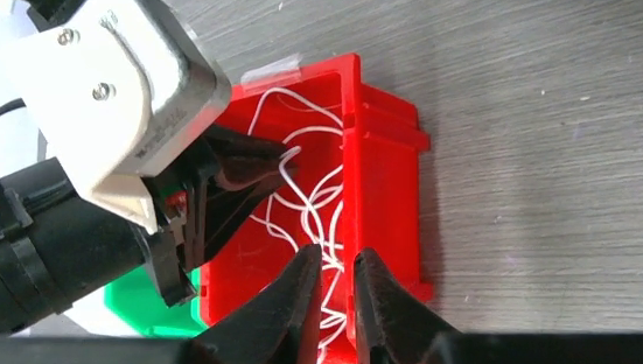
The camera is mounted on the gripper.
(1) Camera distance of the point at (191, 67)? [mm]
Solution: 138 mm
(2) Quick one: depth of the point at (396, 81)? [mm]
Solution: 326 mm
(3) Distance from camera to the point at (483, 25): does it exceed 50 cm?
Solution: no
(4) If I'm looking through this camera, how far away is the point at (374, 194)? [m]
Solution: 0.257 m
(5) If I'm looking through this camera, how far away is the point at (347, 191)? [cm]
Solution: 24.6 cm
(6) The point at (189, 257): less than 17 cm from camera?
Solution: no
